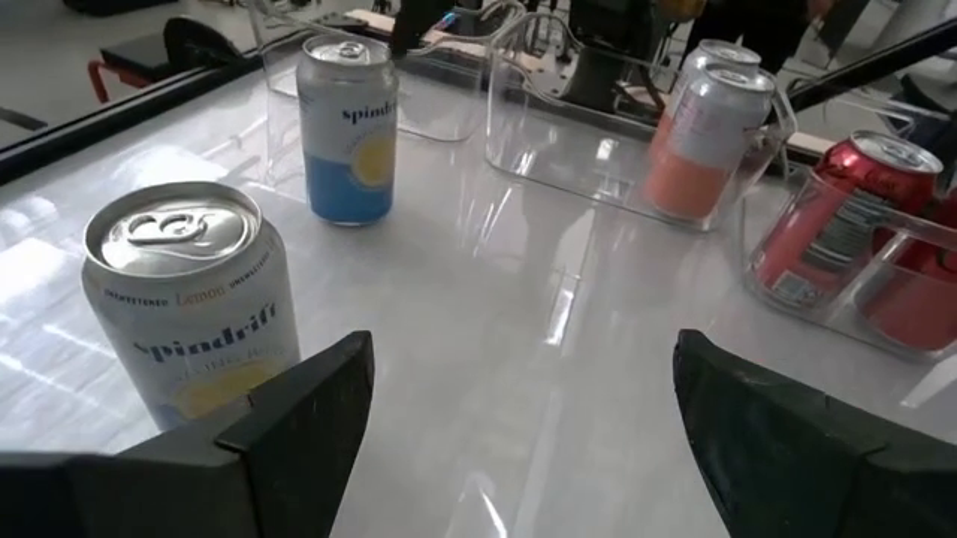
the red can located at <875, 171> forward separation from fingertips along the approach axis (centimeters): 20.4
